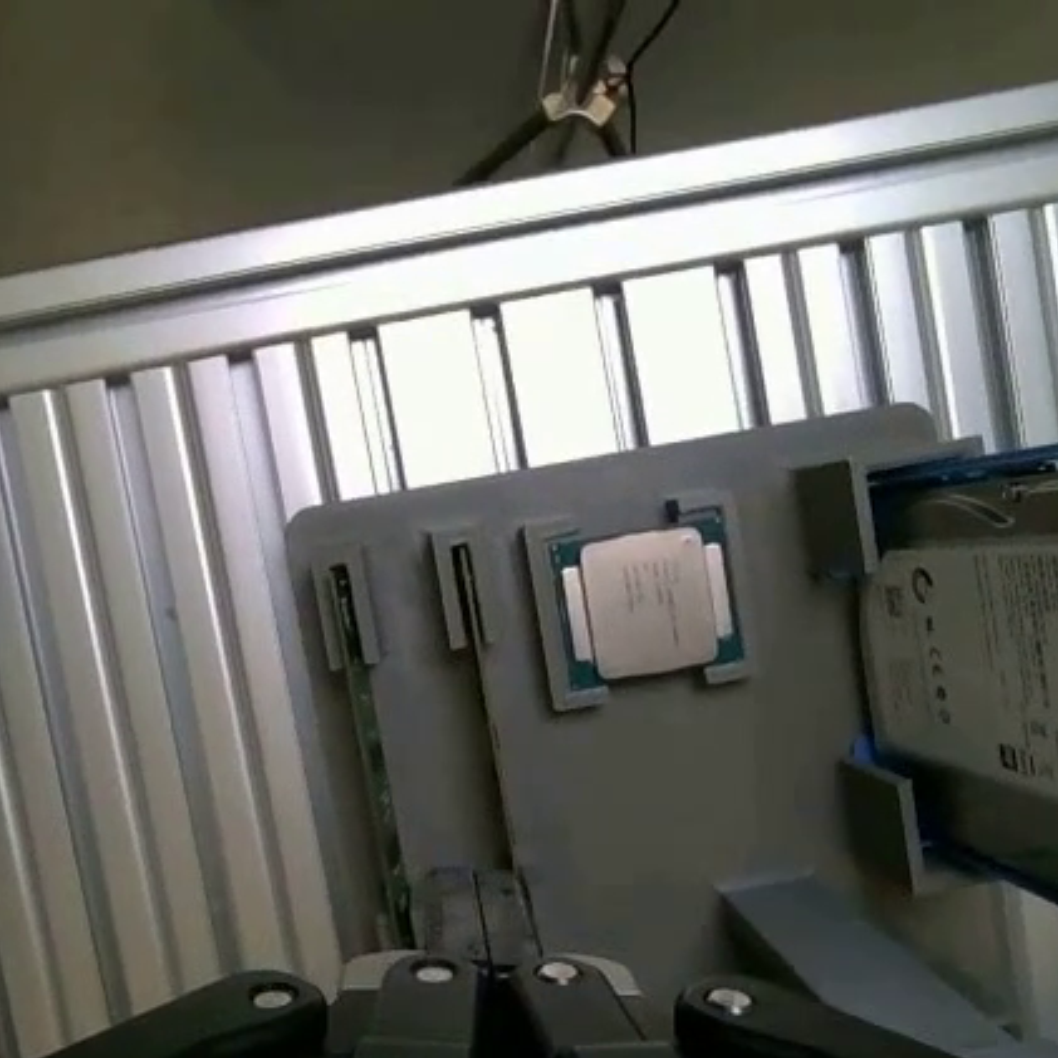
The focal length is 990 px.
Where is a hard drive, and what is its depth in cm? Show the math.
Location: (1031, 591)
Edge pixels: (1029, 453), (1029, 885)
Size in the image = 885 - 453 = 432 px
Actual size: about 10.7 cm
Distance = focal length * actual size / size in the image = 990 * 10.7 / 432 = 24.5 cm
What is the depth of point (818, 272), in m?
0.318
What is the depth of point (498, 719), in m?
0.317
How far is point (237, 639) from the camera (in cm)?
32.7
